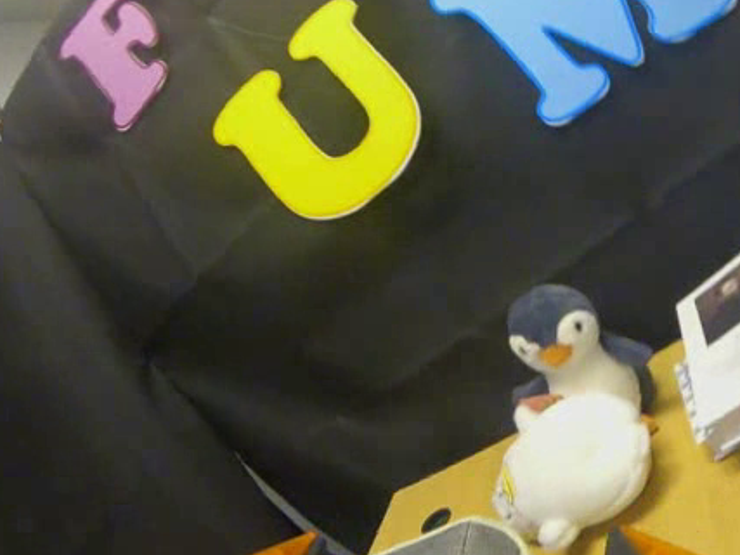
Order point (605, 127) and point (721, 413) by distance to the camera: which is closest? point (721, 413)
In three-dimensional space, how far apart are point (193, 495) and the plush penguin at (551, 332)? 77 centimetres
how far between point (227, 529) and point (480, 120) 92 centimetres
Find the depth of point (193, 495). 97 centimetres
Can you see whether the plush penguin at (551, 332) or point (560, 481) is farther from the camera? the plush penguin at (551, 332)
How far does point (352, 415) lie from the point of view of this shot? 100 centimetres
